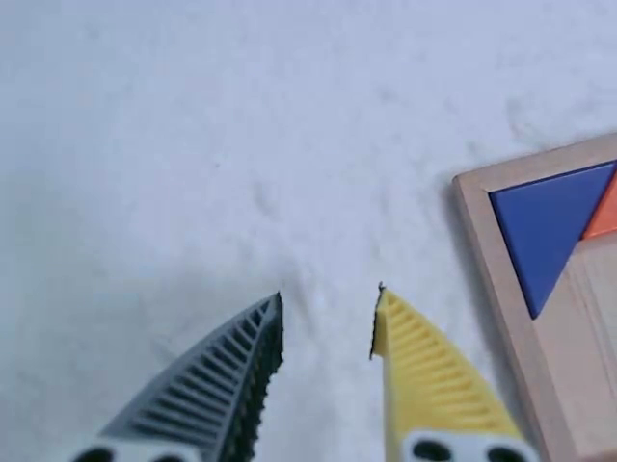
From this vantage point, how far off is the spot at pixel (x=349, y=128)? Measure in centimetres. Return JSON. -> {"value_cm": 18.2}
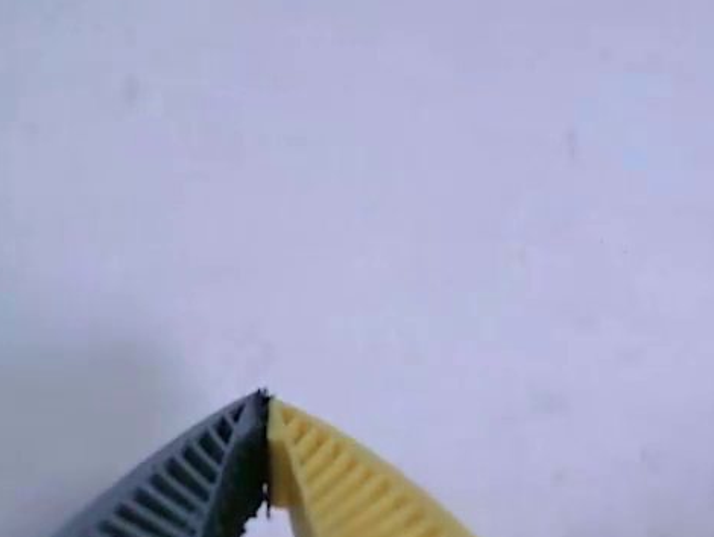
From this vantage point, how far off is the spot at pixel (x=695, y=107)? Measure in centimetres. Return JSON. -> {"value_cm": 21.1}
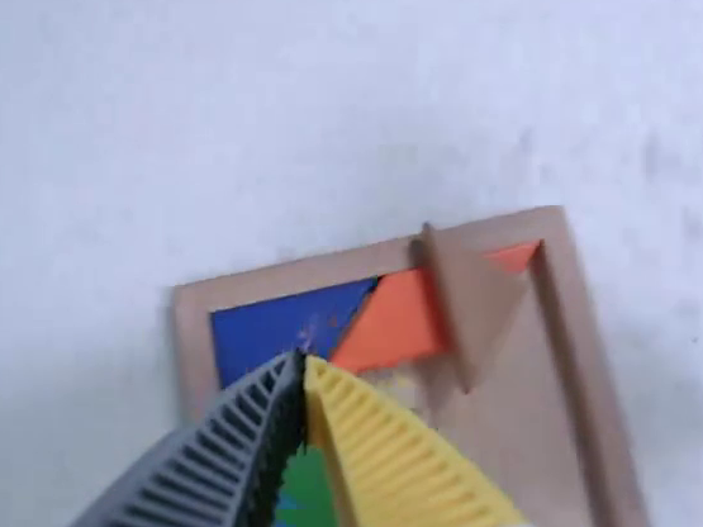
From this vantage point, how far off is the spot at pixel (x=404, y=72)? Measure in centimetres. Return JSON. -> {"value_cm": 19.6}
